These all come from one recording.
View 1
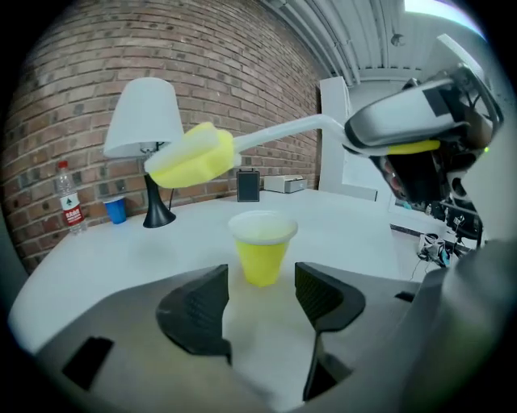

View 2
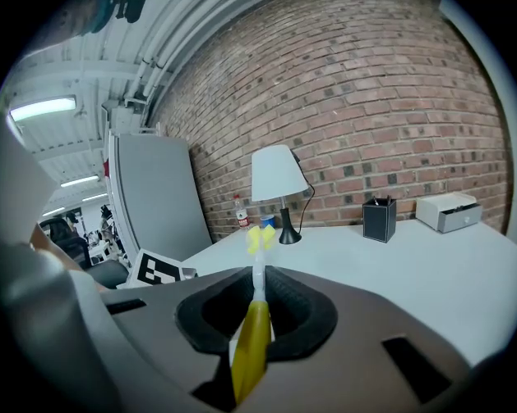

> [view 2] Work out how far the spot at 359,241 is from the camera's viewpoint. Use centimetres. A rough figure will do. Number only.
33
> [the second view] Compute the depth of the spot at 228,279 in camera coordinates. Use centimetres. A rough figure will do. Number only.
8
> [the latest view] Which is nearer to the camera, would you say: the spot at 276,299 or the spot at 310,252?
spot at 276,299
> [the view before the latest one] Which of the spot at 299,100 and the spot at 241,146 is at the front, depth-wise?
spot at 241,146
